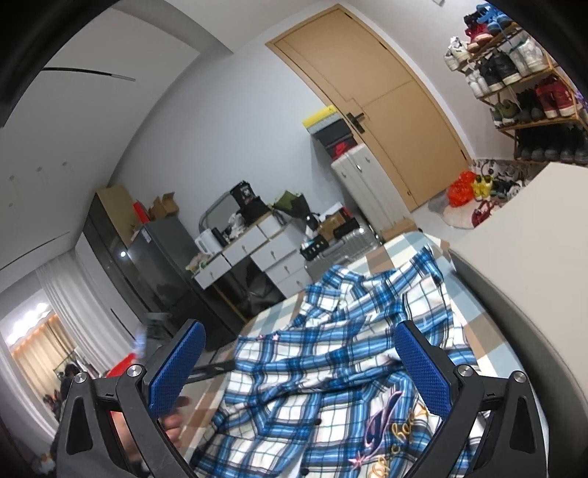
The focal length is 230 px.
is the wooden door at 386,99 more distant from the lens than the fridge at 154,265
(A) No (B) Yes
A
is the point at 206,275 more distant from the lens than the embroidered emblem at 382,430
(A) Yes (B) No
A
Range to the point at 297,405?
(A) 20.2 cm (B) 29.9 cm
B
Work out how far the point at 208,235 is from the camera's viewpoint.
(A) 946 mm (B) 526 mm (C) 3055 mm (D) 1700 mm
D
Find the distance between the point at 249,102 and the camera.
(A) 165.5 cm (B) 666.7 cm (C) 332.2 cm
A
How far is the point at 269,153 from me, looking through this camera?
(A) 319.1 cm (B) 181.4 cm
B
